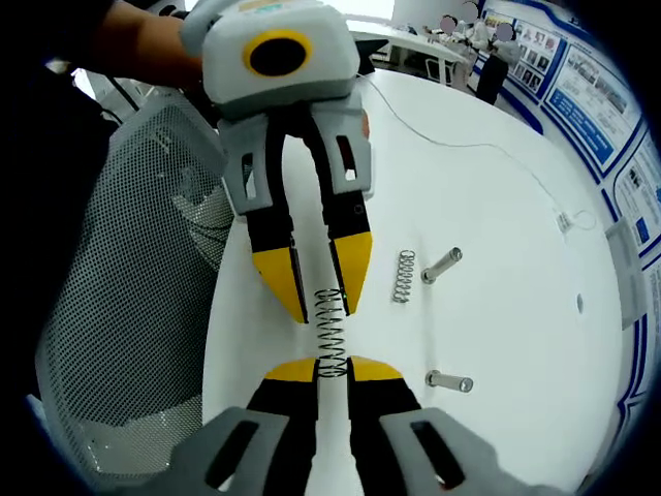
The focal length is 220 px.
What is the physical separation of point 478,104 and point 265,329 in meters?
0.80

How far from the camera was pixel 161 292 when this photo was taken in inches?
6.35

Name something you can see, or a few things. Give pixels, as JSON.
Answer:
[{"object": "mesh chair", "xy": [134, 257]}]

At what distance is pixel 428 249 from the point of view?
223 millimetres

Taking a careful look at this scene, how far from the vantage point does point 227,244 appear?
216 mm

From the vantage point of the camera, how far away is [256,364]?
169 mm

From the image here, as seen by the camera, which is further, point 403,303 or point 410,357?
point 403,303

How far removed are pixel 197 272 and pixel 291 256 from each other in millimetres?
160

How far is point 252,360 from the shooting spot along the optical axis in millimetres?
170

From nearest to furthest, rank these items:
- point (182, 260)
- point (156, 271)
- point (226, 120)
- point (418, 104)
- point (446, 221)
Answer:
1. point (226, 120)
2. point (156, 271)
3. point (182, 260)
4. point (446, 221)
5. point (418, 104)

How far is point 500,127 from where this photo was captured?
40.0cm

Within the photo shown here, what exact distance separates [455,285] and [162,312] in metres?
0.30

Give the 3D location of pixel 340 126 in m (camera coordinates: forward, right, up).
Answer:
(0.105, 0.003, 0.071)

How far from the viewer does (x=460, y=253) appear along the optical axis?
0.514 ft

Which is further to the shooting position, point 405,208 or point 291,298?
point 405,208

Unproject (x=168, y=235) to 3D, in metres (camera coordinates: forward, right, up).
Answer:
(0.173, -0.167, 0.020)

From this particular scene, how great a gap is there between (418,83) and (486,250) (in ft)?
1.78

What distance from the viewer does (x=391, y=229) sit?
231 millimetres
